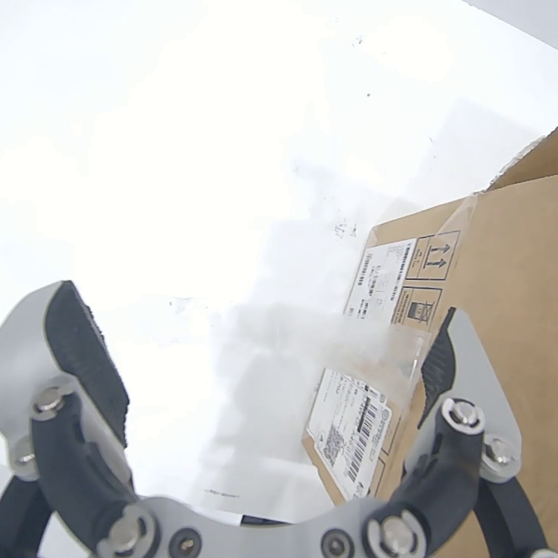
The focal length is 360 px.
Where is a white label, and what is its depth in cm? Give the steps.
Location: (348, 421)
Edges: (332, 475), (360, 382)
Size in the image = √((360 - 332)² + (475 - 382)²) = 97 px
Real size ≈ 7.4 cm
Distance = focal length × real size / size in the image = 360 × 7.4 / 97 = 27.5 cm
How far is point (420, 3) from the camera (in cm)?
35.7
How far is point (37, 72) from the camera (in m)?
0.31
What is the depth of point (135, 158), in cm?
33.1
